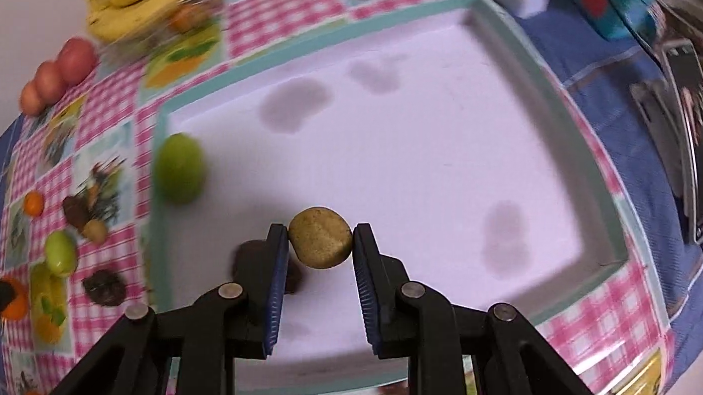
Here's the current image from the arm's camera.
What's the small brownish-yellow fruit @ x=319, y=233's width?

roughly 0.023 meters

the white tray vs the small brownish-yellow fruit @ x=319, y=233, which is further away

the white tray

How far would I have to move to get from the small brownish-yellow fruit @ x=319, y=233 to the dark wrinkled fruit @ x=105, y=287 in a straight line?

roughly 0.195 meters

